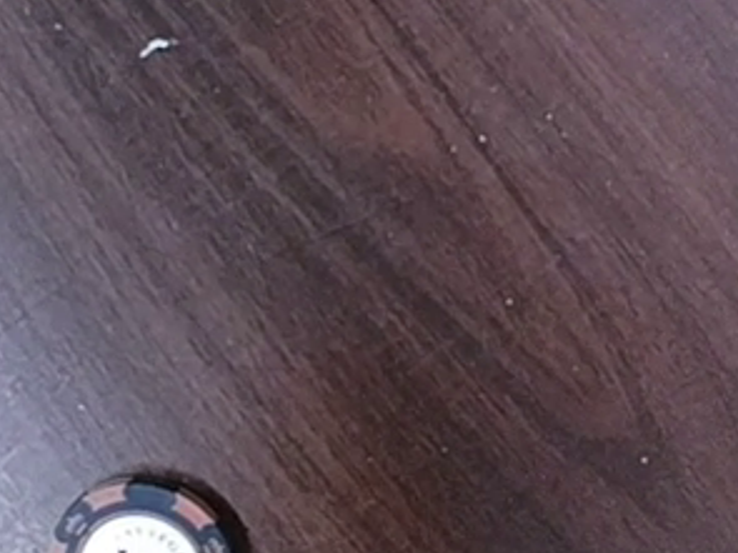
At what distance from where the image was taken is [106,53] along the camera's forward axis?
7.09 inches

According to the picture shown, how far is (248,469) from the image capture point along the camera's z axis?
17.5 cm

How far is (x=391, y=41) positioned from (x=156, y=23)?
0.05 metres

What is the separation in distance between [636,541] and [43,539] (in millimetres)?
130

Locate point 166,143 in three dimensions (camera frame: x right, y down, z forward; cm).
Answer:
(-4.4, -2.8, 17.9)

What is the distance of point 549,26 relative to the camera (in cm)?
18.8

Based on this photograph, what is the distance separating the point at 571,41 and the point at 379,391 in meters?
0.09

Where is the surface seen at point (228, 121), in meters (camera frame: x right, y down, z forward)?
(-0.031, -0.034, 0.181)

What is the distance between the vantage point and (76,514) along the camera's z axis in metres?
0.17

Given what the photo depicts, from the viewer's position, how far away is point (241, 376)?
17.6 cm

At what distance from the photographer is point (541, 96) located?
18.6cm

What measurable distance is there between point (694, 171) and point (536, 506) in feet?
0.28

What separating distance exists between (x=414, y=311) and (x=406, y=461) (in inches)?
1.26

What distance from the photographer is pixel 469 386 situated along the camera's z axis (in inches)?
7.06

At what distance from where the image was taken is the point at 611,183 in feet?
0.61

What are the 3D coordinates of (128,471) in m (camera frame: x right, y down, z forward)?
(-0.050, 0.042, 0.173)

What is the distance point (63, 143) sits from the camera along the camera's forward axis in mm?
178
